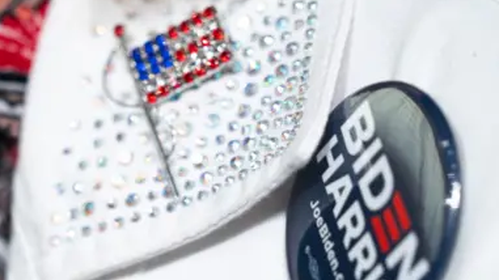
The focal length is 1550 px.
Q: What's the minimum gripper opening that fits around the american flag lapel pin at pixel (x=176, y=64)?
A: 2.3 cm
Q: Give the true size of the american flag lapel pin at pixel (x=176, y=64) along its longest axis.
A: 3.9 cm
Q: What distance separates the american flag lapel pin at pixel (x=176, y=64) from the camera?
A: 34.4 cm
